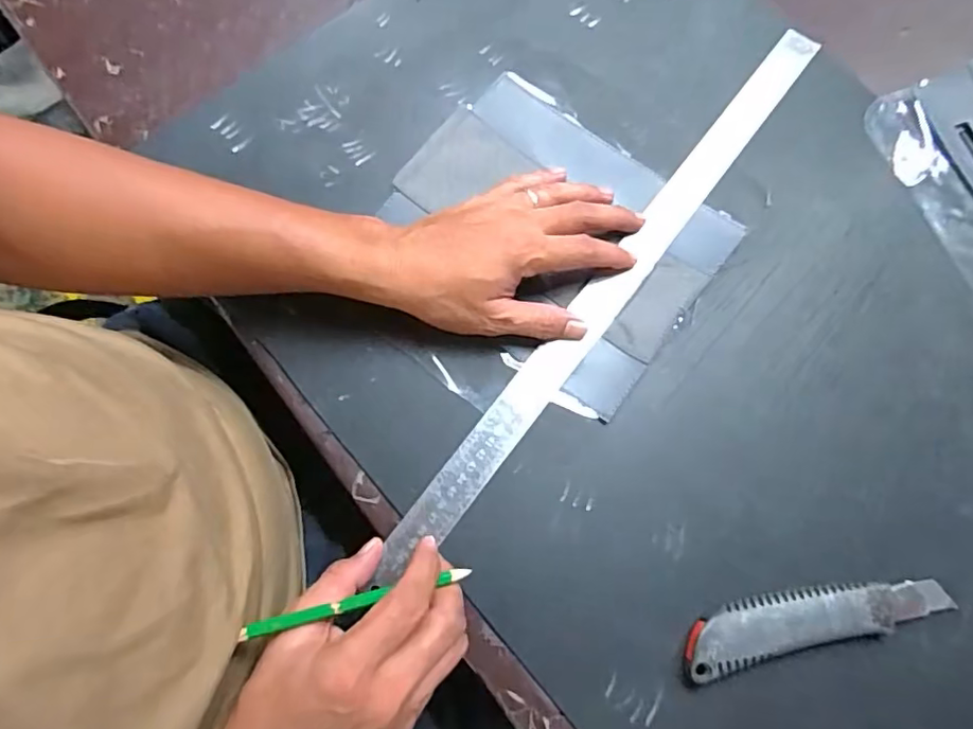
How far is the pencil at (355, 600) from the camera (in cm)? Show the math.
Edge pixels: (238, 636), (470, 570)
Real size across the view ≈ 13.2 cm
Apparent size = √((470 − 238)² + (636 − 570)²) = 241 px
Focal length ≈ 600 px
Distance from the camera = focal length × real size / apparent size = 600 × 13.2 / 241 = 32.9 cm
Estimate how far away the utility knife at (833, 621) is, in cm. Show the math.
Edge pixels: (683, 661), (943, 589)
Real size across the view ≈ 16.0 cm
Apparent size = √((943 − 683)² + (661 − 589)²) = 270 px
Distance from the camera = focal length × real size / apparent size = 600 × 16.0 / 270 = 35.6 cm
